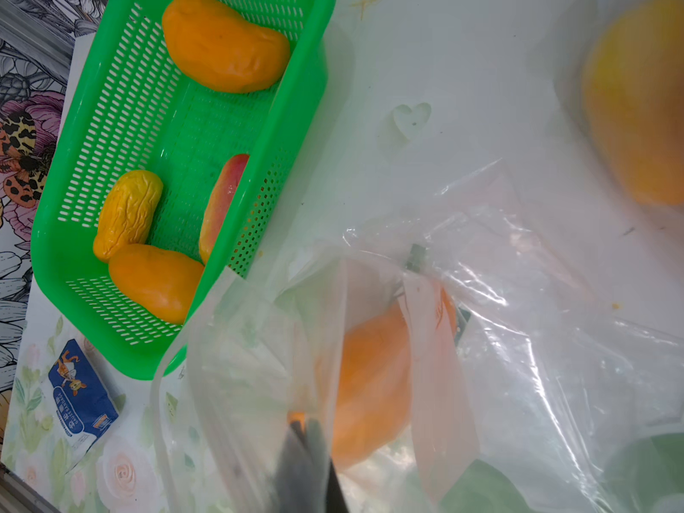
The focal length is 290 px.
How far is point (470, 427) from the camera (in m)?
0.227
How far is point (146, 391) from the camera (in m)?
0.361
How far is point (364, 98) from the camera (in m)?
0.286
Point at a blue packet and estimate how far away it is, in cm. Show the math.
Location: (86, 414)
Endpoints: (64, 346), (95, 441)
Apparent span = sqrt((95 - 64)^2 + (441 - 346)^2) = 100 px
Real span ≈ 12.5 cm
Depth = focal length * real span / apparent span = 290 * 12.5 / 100 = 36.2 cm
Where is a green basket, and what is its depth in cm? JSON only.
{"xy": [146, 120], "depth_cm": 36.0}
